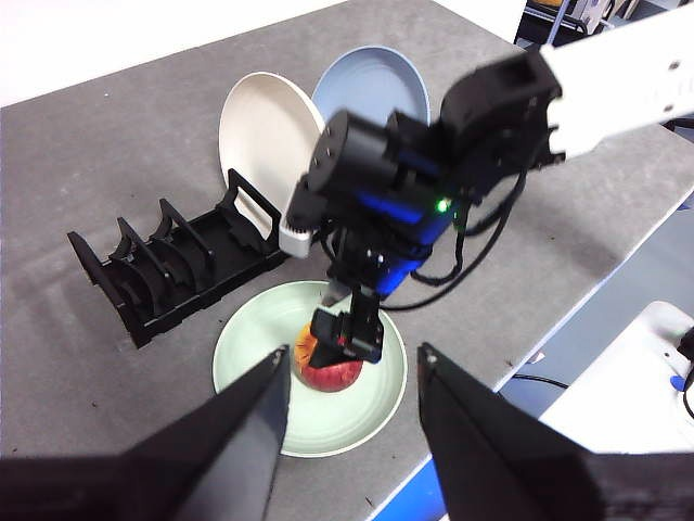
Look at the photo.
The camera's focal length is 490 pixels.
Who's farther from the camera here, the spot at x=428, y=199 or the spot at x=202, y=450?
The spot at x=428, y=199
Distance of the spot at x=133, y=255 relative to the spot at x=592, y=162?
Roughly 694 mm
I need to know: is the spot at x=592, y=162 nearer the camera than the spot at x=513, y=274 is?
Nope
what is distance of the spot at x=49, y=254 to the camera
Roughly 595 mm
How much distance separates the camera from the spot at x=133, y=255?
Roughly 572 mm
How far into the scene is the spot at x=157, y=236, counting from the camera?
Roughly 595 mm
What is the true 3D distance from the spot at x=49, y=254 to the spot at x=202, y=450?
Roughly 622 mm
